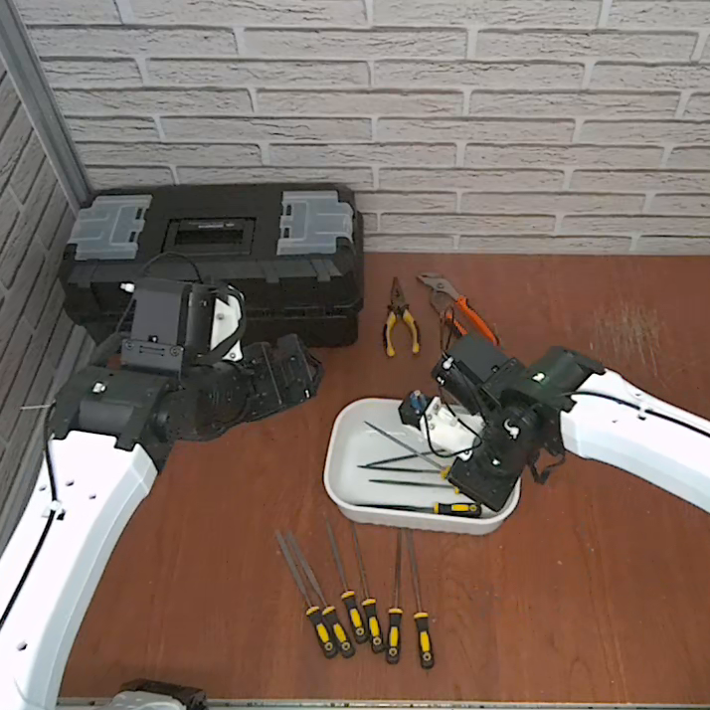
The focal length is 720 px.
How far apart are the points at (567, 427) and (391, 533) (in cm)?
41.7
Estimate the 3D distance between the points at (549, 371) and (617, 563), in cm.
40.0
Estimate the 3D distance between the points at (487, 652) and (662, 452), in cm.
42.4
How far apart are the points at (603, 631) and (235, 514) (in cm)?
47.8
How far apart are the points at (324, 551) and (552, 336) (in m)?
0.48
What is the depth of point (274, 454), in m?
1.00
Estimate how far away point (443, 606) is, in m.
0.87
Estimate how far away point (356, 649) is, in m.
0.83
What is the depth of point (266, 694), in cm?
80.4
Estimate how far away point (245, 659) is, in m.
0.83
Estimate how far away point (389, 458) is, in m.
0.98
